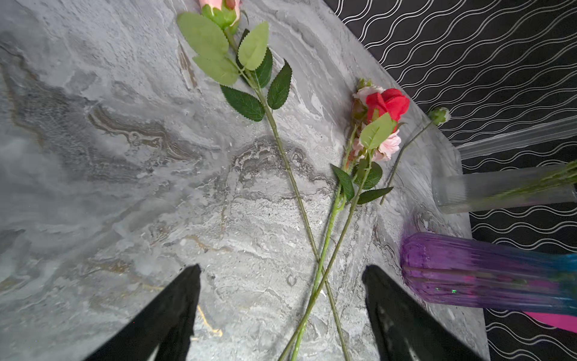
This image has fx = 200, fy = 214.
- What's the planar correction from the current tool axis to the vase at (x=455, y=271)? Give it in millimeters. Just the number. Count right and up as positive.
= [261, -177]
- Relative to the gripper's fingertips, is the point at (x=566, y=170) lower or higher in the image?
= higher
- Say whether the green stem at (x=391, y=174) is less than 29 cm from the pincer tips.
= nope
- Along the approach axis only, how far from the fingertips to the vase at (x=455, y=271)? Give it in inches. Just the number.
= 5.6
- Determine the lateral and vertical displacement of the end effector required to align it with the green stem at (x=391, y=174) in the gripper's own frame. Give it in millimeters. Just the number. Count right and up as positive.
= [216, -100]
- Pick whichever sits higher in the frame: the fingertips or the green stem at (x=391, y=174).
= the green stem at (x=391, y=174)
